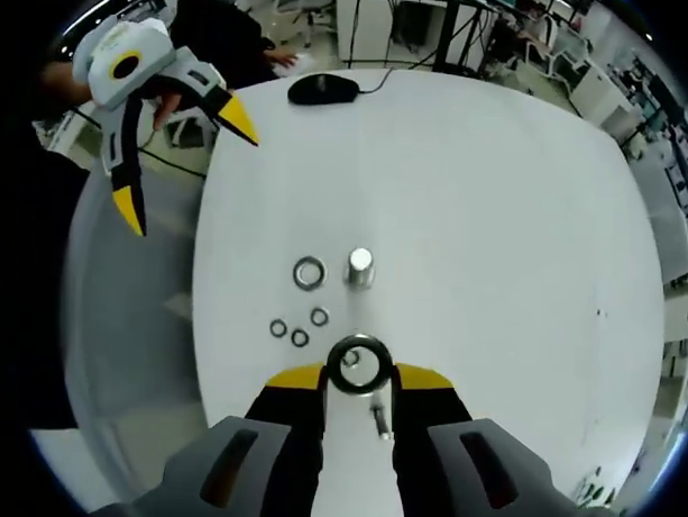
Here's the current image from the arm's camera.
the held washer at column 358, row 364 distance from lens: 22.0 centimeters.
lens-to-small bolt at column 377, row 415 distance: 19.6 centimeters.
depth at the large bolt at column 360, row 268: 17.6 centimeters.
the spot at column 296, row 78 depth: 34.0 centimeters.
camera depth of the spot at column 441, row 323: 22.5 centimeters.
